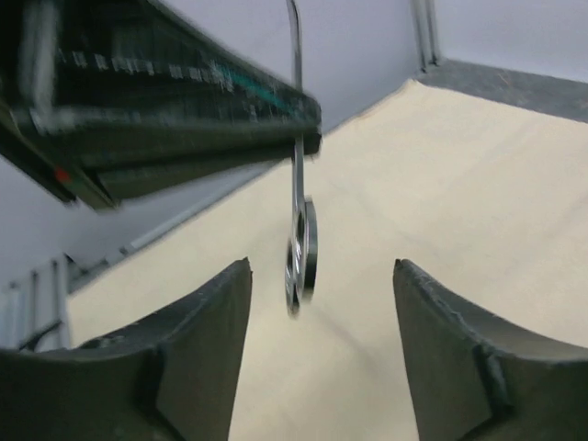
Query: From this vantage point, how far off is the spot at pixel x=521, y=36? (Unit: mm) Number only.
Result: 575
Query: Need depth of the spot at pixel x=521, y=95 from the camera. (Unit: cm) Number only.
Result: 52.7
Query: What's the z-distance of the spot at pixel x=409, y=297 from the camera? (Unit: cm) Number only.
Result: 11.8
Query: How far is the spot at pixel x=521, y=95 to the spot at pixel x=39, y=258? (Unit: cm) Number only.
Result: 72.7
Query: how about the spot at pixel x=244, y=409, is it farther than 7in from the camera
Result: Yes
